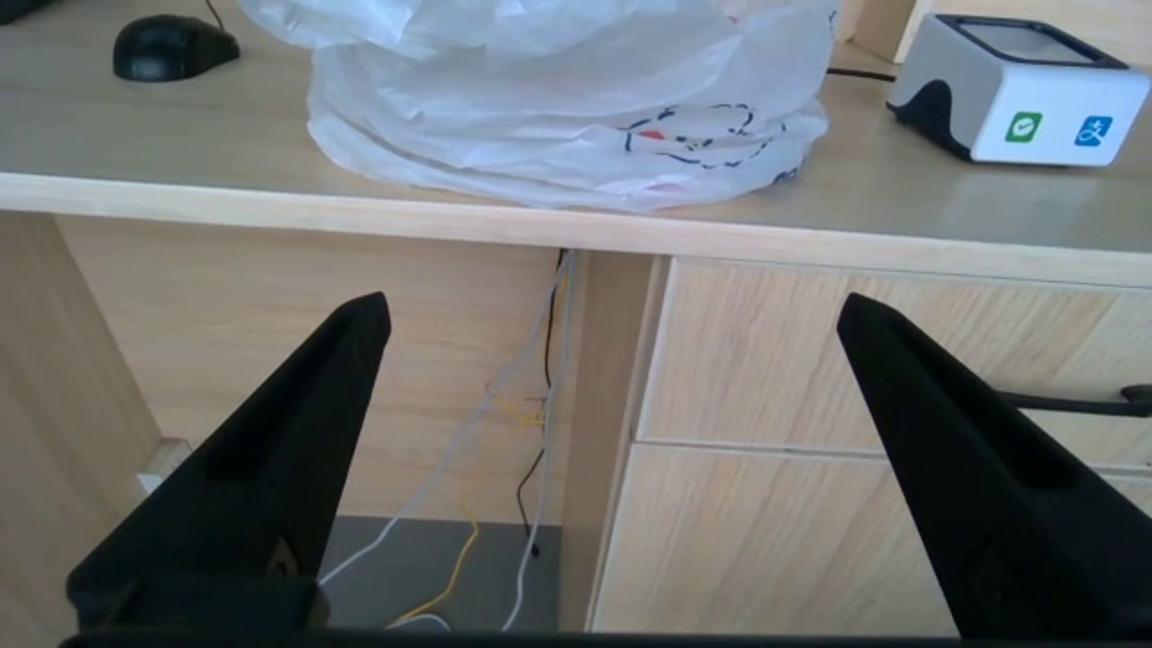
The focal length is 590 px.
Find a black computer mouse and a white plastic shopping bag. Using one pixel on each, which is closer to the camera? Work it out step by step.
Black computer mouse: pixel (175, 44), depth ≈ 38.0 cm
White plastic shopping bag: pixel (560, 90), depth ≈ 23.2 cm
Compare the depths: 23.2 < 38.0
Closer: white plastic shopping bag
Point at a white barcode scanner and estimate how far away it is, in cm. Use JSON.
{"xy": [1017, 90], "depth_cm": 33.2}
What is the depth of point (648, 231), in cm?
27.4
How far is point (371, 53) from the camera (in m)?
0.218
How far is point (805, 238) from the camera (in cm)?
27.5
